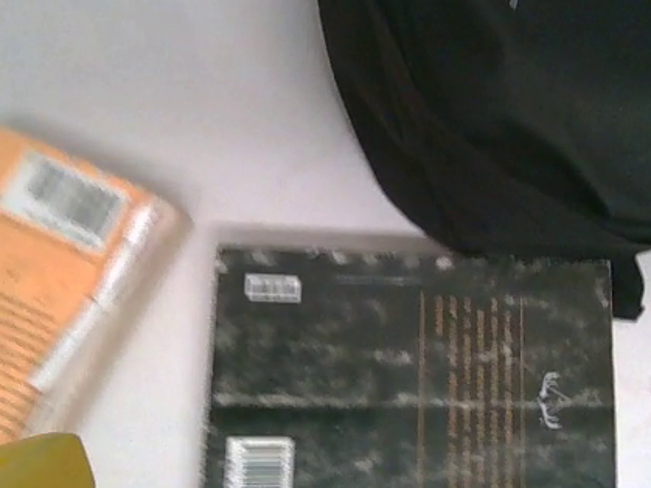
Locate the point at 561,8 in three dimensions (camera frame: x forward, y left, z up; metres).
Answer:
(0.240, -0.097, 0.097)

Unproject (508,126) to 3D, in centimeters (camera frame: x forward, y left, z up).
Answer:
(23.0, -7.1, 4.5)

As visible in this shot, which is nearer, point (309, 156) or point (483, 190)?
point (483, 190)

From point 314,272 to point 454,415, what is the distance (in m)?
0.101

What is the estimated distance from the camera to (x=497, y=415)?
0.306 m

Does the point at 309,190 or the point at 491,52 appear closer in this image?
the point at 491,52

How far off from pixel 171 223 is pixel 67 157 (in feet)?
0.196

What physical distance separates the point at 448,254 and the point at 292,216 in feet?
0.284

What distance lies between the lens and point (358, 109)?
317 millimetres

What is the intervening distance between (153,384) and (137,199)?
9.1 cm

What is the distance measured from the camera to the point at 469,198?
268mm

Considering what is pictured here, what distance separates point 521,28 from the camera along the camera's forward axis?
233mm

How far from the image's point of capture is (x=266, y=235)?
1.087 feet

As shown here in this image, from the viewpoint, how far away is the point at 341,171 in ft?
1.117

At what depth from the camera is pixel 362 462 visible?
0.977 ft

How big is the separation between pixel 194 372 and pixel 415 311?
114 millimetres

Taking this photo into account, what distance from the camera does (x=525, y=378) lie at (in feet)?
1.015

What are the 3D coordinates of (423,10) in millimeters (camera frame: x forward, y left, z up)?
(237, -39, 92)

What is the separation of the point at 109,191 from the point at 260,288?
85 mm

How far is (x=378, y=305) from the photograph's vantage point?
1.021 feet

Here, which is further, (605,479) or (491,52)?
(605,479)
